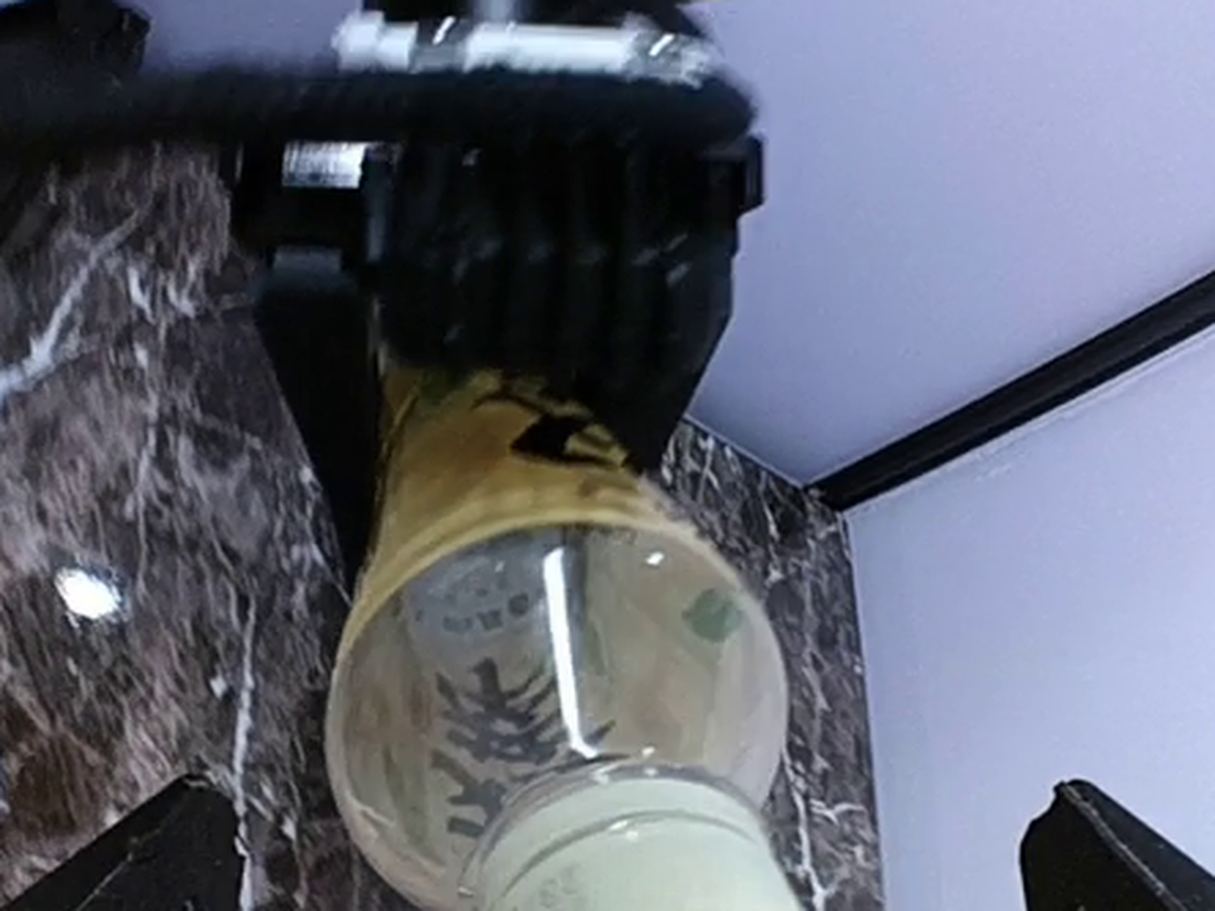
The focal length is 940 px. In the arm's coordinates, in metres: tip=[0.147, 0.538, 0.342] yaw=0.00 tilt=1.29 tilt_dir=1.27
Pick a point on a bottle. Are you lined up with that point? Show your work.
Bottle: pixel (559, 709)
Spot straight below the gripper: (34, 902)
Gap right in the image: about -0.015 m (measured in the arm's xy plane; from this camera angle, the point appears right of the landing spot)
Gap up in the image: about 0.012 m
Image right, in the arm's axes = (cos(yaw), sin(yaw)) = (cos(0.00), sin(0.00)) = (1.000, 0.000)
Image up, in the arm's axes = (-sin(yaw), cos(yaw)) = (0.000, 1.000)
Move = gap right * image right + gap up * image up = -0.015 * (1.000, 0.000) + 0.012 * (0.000, 1.000) = (-0.015, 0.012) m
New position = tip + move = (0.147, 0.538) + (-0.015, 0.012) = (0.132, 0.550) m
Length of the move = sqrt((-0.015)^2 + 0.012^2) = 0.019 m
Lined up (within 0.02 m)? 0.019 < 0.02, so yes
